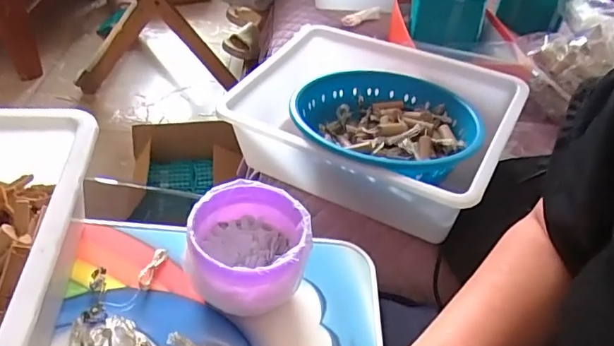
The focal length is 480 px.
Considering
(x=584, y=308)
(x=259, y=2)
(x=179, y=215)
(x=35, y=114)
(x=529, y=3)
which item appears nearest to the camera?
(x=584, y=308)

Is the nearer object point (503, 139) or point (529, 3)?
point (503, 139)

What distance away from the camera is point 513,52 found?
0.843 metres

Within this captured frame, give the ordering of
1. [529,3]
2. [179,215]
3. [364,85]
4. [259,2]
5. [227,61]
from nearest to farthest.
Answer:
[364,85] < [179,215] < [529,3] < [259,2] < [227,61]

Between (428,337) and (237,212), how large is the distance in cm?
23.6

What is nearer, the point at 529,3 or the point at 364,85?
the point at 364,85

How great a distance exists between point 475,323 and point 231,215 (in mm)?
259

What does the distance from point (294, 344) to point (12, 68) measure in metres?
1.485

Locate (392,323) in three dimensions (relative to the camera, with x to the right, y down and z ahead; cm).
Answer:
(8.9, 15.6, 50.2)

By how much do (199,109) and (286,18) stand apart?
650 mm

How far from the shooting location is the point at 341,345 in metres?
0.463

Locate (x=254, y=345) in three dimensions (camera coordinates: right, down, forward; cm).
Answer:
(-5.1, 16.8, 46.9)

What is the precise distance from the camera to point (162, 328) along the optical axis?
456mm

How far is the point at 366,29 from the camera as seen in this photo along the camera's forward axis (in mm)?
1162

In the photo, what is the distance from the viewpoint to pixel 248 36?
5.296ft

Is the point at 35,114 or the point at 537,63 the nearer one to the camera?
the point at 35,114

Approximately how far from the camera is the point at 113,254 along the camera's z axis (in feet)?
1.663

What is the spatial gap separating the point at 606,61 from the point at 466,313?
676 millimetres

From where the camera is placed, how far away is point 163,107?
155.0cm

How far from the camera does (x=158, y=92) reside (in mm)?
1607

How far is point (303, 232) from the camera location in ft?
1.453

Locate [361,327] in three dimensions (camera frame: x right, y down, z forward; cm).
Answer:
(5.5, 15.5, 48.4)

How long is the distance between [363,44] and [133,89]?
1061 mm
